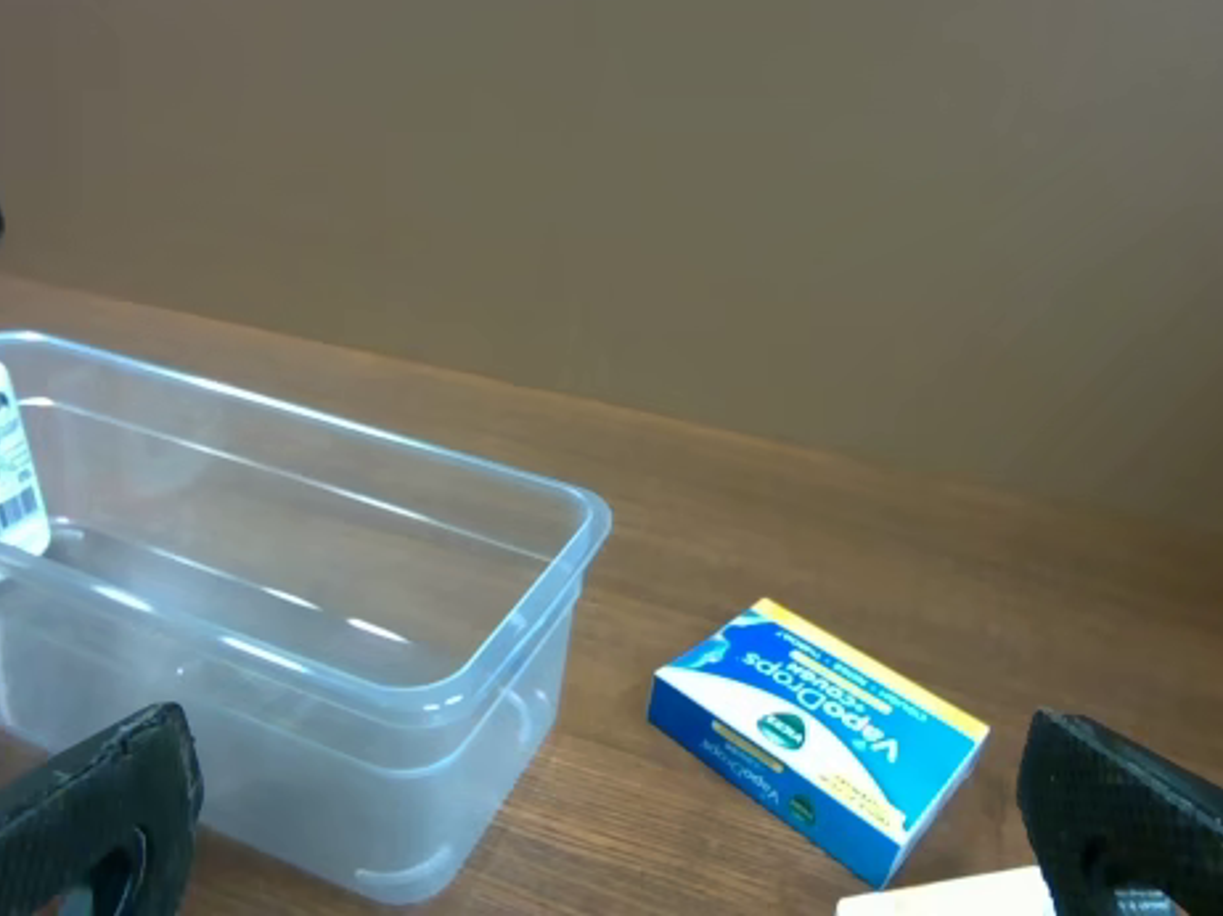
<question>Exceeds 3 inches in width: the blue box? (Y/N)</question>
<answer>Y</answer>
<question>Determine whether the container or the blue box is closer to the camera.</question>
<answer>The blue box</answer>
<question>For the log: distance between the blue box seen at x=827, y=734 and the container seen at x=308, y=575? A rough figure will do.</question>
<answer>Approximately 9 inches</answer>
